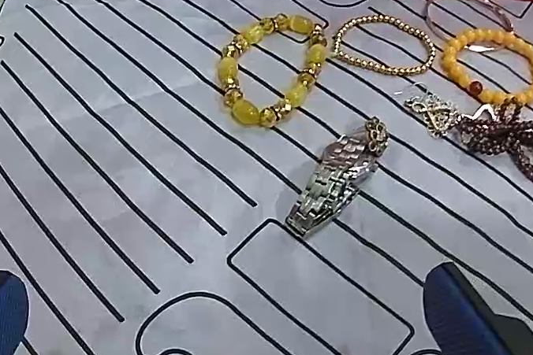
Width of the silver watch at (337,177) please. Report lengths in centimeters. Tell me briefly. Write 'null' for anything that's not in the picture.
Close to 2.3 cm.
